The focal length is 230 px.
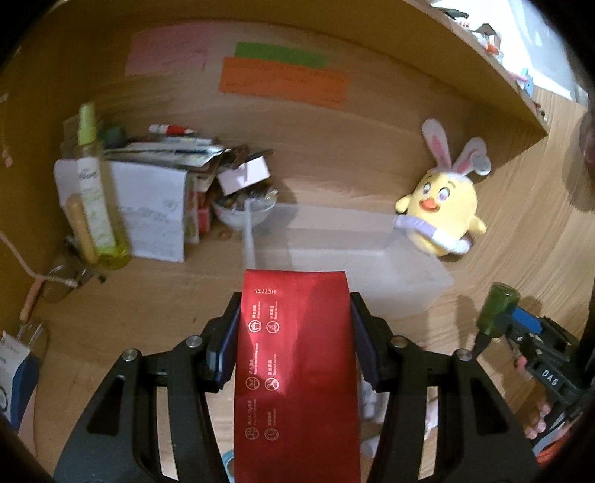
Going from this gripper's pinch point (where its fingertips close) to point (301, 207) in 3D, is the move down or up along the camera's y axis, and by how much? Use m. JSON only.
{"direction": "up", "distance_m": 0.081}

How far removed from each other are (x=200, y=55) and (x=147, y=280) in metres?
0.344

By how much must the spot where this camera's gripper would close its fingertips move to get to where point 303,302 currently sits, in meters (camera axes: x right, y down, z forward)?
(0.003, -0.004, -0.020)

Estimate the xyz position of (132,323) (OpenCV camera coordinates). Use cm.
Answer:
(-18.5, 9.3, 19.5)

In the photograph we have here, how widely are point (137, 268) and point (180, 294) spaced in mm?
85

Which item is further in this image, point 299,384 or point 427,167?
point 427,167

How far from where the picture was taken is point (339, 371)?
0.089 m

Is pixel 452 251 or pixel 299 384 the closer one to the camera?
pixel 299 384

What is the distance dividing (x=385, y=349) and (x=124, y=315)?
268 millimetres

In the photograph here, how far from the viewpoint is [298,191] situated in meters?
0.432

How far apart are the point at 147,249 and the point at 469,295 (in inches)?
22.07

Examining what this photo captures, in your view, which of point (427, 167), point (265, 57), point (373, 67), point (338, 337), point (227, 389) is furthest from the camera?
point (427, 167)

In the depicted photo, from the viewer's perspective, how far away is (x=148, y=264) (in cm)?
26.9

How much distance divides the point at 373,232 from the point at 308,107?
0.787ft

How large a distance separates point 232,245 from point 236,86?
0.257m

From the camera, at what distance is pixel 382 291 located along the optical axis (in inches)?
8.34

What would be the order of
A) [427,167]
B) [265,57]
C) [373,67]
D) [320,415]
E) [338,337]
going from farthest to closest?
[427,167]
[373,67]
[265,57]
[338,337]
[320,415]

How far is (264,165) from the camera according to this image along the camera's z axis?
32.2 centimetres

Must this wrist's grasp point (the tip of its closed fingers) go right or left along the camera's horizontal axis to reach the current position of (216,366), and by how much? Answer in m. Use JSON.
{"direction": "left", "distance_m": 0.028}

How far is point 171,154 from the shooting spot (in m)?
0.242

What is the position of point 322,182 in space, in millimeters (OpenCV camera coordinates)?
(48, -112, 430)

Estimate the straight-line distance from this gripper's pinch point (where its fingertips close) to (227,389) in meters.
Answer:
0.131

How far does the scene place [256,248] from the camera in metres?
0.341

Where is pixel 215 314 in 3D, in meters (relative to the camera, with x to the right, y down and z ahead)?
(-0.093, 0.084, 0.238)

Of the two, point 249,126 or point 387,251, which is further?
point 387,251

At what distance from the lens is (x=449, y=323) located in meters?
0.284

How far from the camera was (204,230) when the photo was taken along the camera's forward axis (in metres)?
0.324
